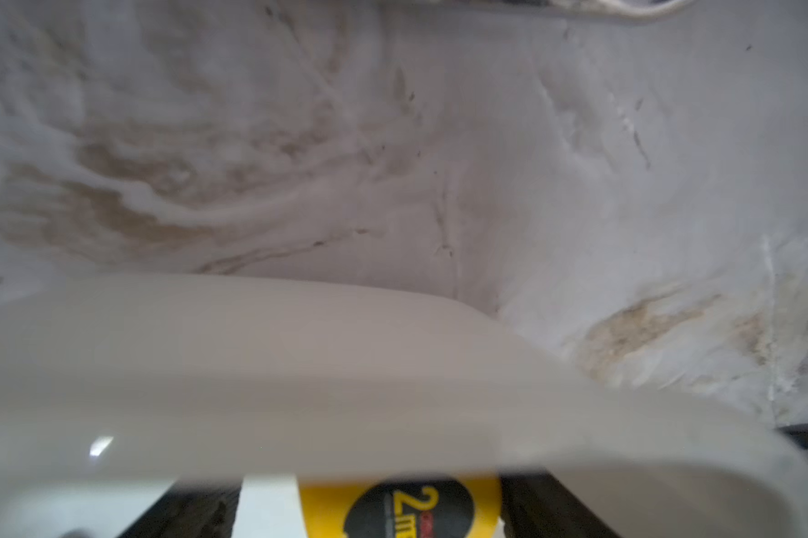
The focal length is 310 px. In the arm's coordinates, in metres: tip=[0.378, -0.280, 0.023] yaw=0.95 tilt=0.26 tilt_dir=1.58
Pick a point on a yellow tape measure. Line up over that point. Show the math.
Yellow tape measure: pixel (401, 512)
Where the gripper would land: (366, 456)
Error right in the picture ≈ 0.003 m
Error up in the picture ≈ 0.007 m (as if seen from straight overhead; perspective puts the point's pixel below the landing spot)
Picture right, in the arm's axes = (cos(yaw), sin(yaw)) = (cos(0.95), sin(0.95)) = (0.582, 0.813)
Picture up, in the arm's axes = (-sin(yaw), cos(yaw)) = (-0.813, 0.582)
Move = error right * picture right + error up * picture up = 0.003 * (0.582, 0.813) + 0.007 * (-0.813, 0.582) = (-0.004, 0.007) m
Goal = tip + move = (0.378, -0.280) + (-0.004, 0.007) = (0.374, -0.273) m
Distance to move = sqrt((-0.004)^2 + 0.007^2) = 0.008 m
Lined up to begin with (within 0.02 m)? 0.008 < 0.02, so yes
